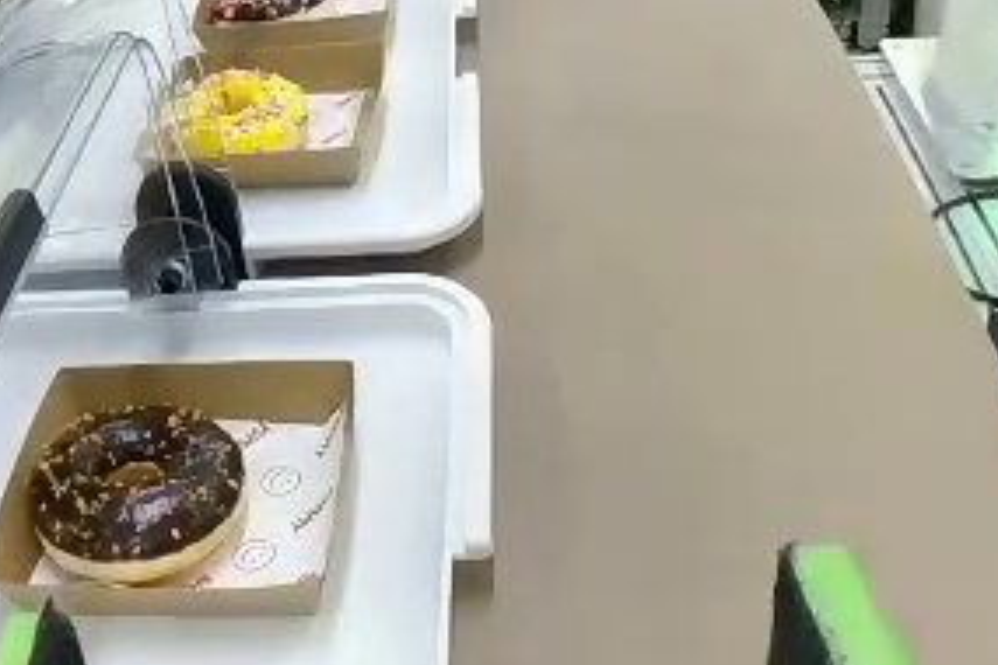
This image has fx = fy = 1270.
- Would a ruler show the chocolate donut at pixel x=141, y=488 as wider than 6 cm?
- Yes.
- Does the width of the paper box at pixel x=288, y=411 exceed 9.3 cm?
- Yes.
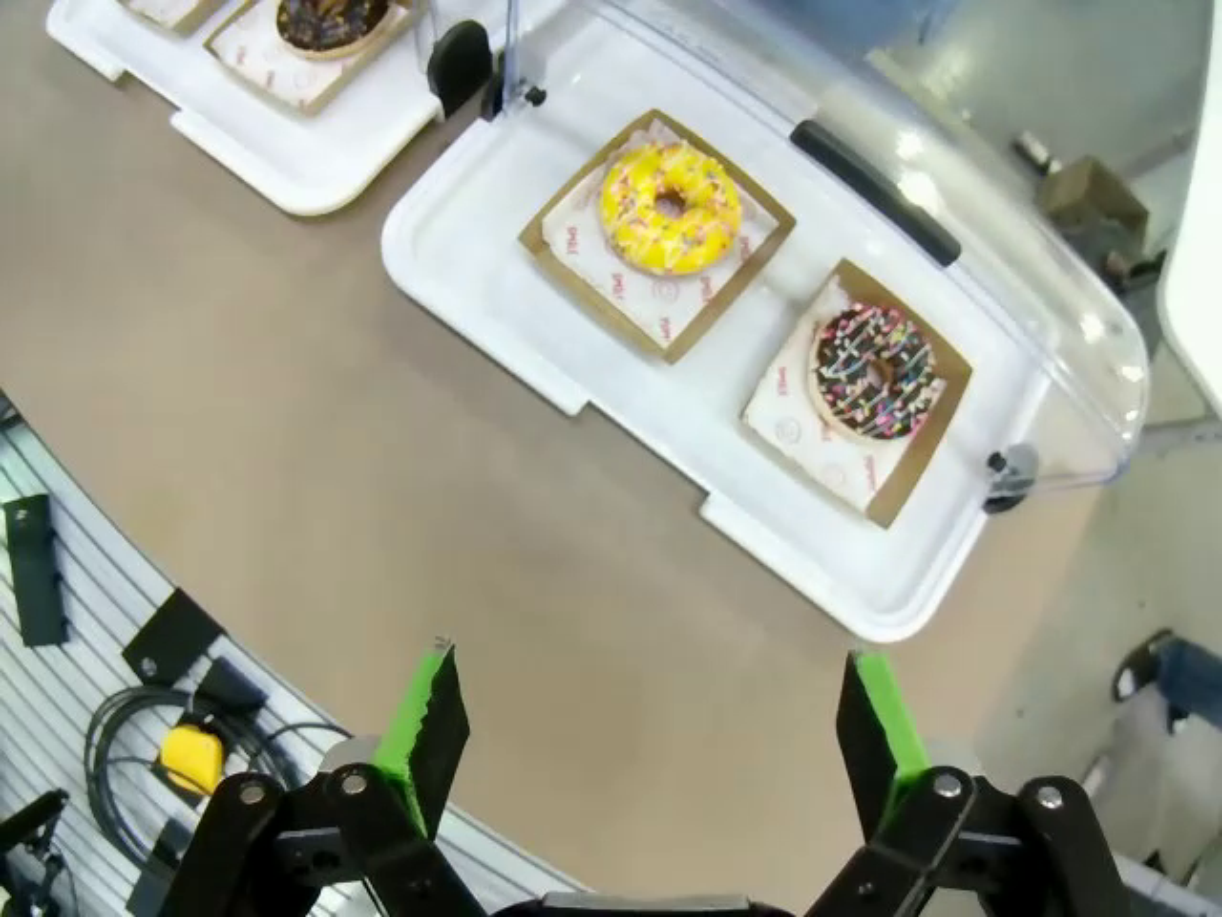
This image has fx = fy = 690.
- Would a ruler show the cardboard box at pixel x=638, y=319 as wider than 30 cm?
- No.
